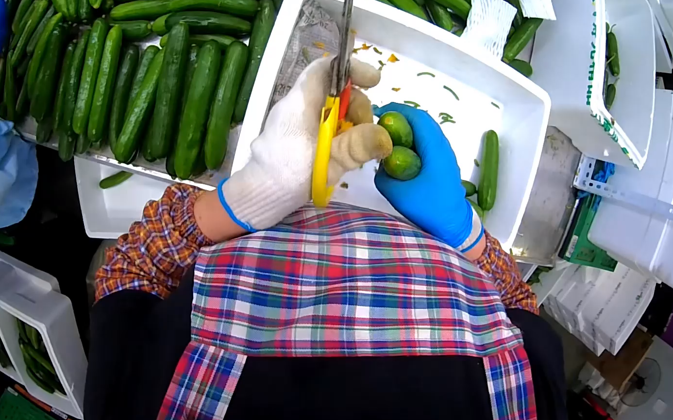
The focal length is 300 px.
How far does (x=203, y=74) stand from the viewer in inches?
12.54

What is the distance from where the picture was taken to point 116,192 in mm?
700

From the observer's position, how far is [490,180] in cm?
44.5

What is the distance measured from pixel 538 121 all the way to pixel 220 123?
472 millimetres

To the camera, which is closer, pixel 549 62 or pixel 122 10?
pixel 122 10

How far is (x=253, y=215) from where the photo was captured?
226 mm

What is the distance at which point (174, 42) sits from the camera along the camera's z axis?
0.952 ft

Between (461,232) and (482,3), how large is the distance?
15.08 inches

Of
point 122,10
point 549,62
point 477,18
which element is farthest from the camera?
point 549,62

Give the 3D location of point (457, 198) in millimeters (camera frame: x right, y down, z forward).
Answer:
(122, -10, 284)

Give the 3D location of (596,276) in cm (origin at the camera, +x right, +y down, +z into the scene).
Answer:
(121.1, 34.1, 97.2)

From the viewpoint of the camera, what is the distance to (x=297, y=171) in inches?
8.20

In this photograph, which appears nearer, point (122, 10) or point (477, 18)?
point (122, 10)

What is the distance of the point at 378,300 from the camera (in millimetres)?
201

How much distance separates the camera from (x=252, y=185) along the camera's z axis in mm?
219

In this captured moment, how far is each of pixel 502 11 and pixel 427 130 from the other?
0.34 meters

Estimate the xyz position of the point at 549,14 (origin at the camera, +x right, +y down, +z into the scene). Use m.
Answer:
(0.390, -0.342, 0.346)

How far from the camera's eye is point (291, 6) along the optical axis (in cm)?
27.1

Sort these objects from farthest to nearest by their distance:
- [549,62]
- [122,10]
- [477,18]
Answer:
[549,62], [477,18], [122,10]

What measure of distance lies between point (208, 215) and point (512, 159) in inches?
17.89

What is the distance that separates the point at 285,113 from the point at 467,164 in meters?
0.38

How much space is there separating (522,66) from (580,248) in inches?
19.64
